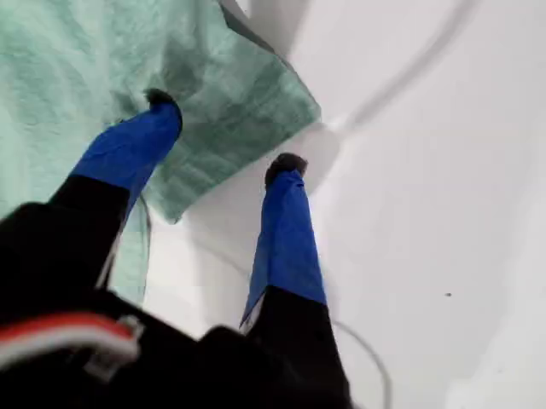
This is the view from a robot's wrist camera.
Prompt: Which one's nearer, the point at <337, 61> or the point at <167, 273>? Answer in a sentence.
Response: The point at <337, 61> is the nearer one.

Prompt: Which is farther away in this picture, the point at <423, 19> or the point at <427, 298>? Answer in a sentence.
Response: It's the point at <427, 298>.

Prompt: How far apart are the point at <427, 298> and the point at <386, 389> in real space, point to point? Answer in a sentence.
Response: I get 7.2 centimetres.

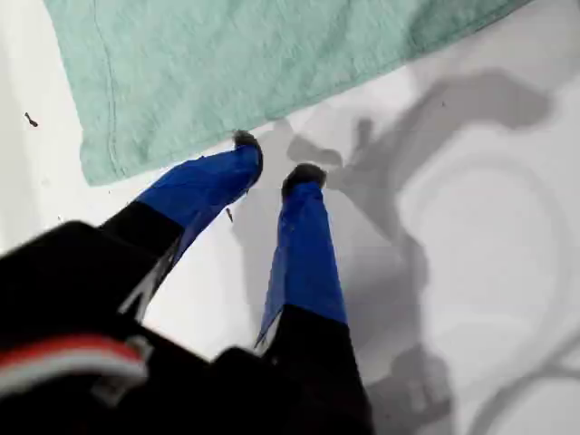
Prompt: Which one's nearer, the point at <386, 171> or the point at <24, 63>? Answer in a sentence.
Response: The point at <386, 171> is the nearer one.

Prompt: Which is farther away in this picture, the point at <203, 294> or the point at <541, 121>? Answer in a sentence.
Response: It's the point at <203, 294>.

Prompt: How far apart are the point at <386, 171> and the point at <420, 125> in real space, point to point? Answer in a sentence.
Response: I get 1.9 centimetres.

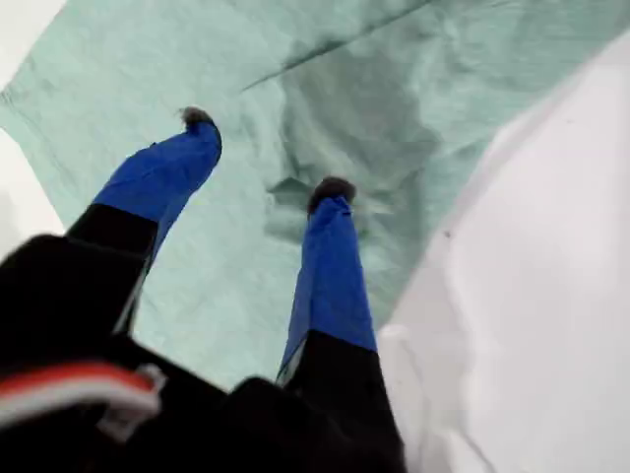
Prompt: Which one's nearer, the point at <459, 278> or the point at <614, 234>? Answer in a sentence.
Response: The point at <614, 234> is the nearer one.

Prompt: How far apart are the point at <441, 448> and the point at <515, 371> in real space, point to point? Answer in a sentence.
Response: I get 7.5 centimetres.

